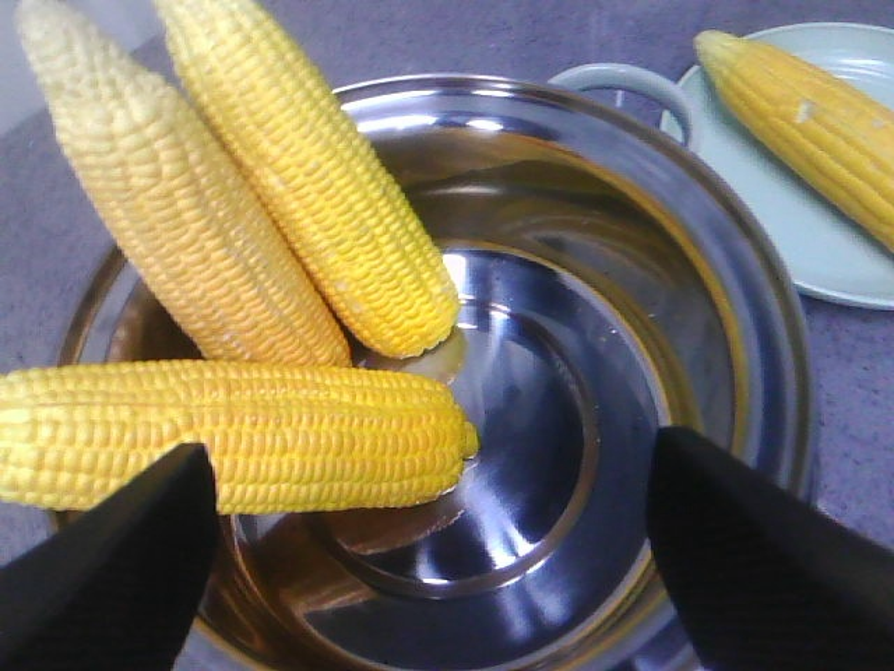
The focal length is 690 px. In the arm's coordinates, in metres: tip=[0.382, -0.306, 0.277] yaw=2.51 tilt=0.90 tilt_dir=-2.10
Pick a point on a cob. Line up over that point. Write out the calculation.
Cob: at (296, 436)
Spot straight below the gripper: (476, 600)
Offset right in the picture ≈ -0.051 m
Offset up in the picture ≈ 0.038 m
Picture right, in the arm's axes = (cos(yaw), sin(yaw)) = (cos(2.51), sin(2.51)) = (-0.807, 0.590)
Picture up, in the arm's axes = (-sin(yaw), cos(yaw)) = (-0.590, -0.807)
Move = offset right × picture right + offset up × picture up = -0.051 × (-0.807, 0.590) + 0.038 × (-0.590, -0.807) = (0.019, -0.061) m
New position = tip + move = (0.382, -0.306) + (0.019, -0.061) = (0.401, -0.367) m
Length of the move = √(0.019² + (-0.061)²) = 0.064 m
Lined up to begin with (within 0.02 m)? 0.064 ≥ 0.02, so no
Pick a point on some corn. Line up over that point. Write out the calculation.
Corn: at (169, 192)
Spot straight below the gripper: (476, 600)
Offset right in the picture ≈ -0.083 m
Offset up in the picture ≈ 0.100 m
Picture right, in the arm's axes = (cos(yaw), sin(yaw)) = (cos(2.51), sin(2.51)) = (-0.807, 0.590)
Picture up, in the arm's axes = (-sin(yaw), cos(yaw)) = (-0.590, -0.807)
Move = offset right × picture right + offset up × picture up = -0.083 × (-0.807, 0.590) + 0.100 × (-0.590, -0.807) = (0.008, -0.130) m
New position = tip + move = (0.382, -0.306) + (0.008, -0.130) = (0.390, -0.436) m
Length of the move = √(0.008² + (-0.130)²) = 0.130 m
Lined up to begin with (within 0.02 m)? 0.130 ≥ 0.02, so no
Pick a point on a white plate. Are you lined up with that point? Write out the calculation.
White plate: at (833, 262)
Spot straight below the gripper: (476, 600)
Offset right in the picture ≈ 0.190 m
Offset up in the picture ≈ 0.166 m
Picture right, in the arm's axes = (cos(yaw), sin(yaw)) = (cos(2.51), sin(2.51)) = (-0.807, 0.590)
Picture up, in the arm's axes = (-sin(yaw), cos(yaw)) = (-0.590, -0.807)
Move = offset right × picture right + offset up × picture up = 0.190 × (-0.807, 0.590) + 0.166 × (-0.590, -0.807) = (-0.251, -0.022) m
New position = tip + move = (0.382, -0.306) + (-0.251, -0.022) = (0.131, -0.328) m
Length of the move = √((-0.251)² + (-0.022)²) = 0.252 m
Lined up (within 0.02 m)? 0.252 ≥ 0.02, so no
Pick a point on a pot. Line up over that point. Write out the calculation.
Pot: at (632, 308)
Spot straight below the gripper: (476, 600)
Offset right in the picture ≈ 0.071 m
Offset up in the picture ≈ 0.110 m
Picture right, in the arm's axes = (cos(yaw), sin(yaw)) = (cos(2.51), sin(2.51)) = (-0.807, 0.590)
Picture up, in the arm's axes = (-sin(yaw), cos(yaw)) = (-0.590, -0.807)
Move = offset right × picture right + offset up × picture up = 0.071 × (-0.807, 0.590) + 0.110 × (-0.590, -0.807) = (-0.122, -0.047) m
New position = tip + move = (0.382, -0.306) + (-0.122, -0.047) = (0.260, -0.353) m
Length of the move = √((-0.122)² + (-0.047)²) = 0.131 m
Lined up to begin with (within 0.02 m)? 0.131 ≥ 0.02, so no
